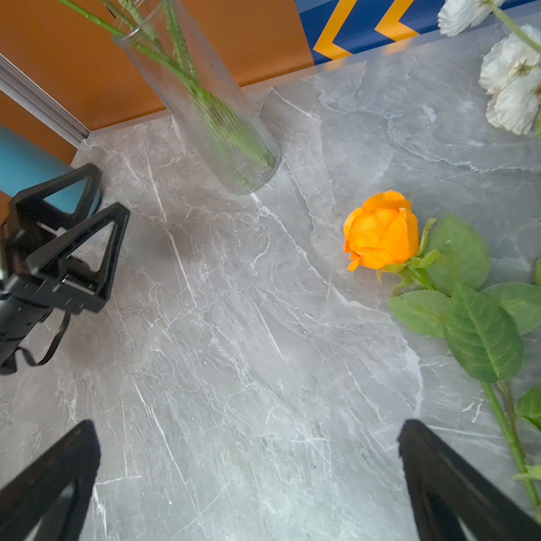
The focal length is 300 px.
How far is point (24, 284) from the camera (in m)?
0.234
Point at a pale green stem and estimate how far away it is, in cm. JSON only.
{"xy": [516, 447], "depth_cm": 18.6}
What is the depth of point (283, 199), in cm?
36.1
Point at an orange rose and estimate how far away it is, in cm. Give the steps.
Position in the image: (381, 228)
Edges: (371, 197), (387, 264)
Apparent span = sqrt((387 - 371)^2 + (264 - 197)^2) = 69 px
Physical span ≈ 5.3 cm
Depth = focal length * physical span / apparent span = 300 * 5.3 / 69 = 23.0 cm
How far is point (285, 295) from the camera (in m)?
0.312
